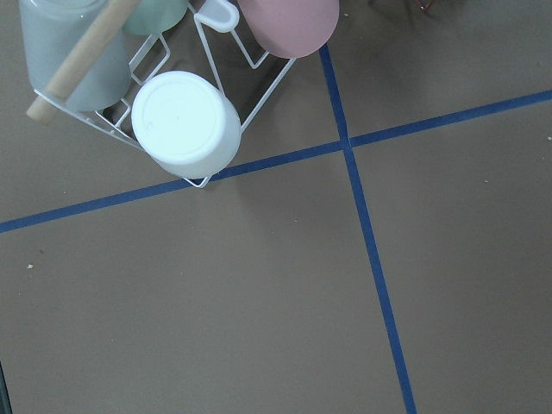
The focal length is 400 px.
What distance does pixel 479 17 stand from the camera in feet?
1.320

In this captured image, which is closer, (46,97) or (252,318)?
(46,97)

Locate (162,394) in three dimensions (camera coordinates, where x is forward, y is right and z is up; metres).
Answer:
(0.409, -0.116, -0.189)

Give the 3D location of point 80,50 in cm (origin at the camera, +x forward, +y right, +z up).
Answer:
(23.7, -11.6, 9.4)

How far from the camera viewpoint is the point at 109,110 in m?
0.413

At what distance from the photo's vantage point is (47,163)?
416 millimetres

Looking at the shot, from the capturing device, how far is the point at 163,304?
1.344 feet

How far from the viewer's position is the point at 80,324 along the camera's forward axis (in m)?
0.412

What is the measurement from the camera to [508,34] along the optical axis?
40.1 centimetres

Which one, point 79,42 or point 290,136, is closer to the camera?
point 79,42

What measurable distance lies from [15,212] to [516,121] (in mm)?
519

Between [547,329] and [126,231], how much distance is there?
43.4 centimetres

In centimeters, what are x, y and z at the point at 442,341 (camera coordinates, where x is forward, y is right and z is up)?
(40.0, 16.5, -13.2)

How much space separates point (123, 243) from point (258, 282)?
14.4 cm

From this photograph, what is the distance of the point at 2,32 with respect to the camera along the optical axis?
41.9 centimetres

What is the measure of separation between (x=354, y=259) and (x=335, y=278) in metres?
0.027

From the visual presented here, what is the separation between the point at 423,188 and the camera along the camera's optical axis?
402 millimetres

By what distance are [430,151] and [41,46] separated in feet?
1.129

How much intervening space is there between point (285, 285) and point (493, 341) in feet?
0.701

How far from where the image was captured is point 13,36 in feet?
1.375
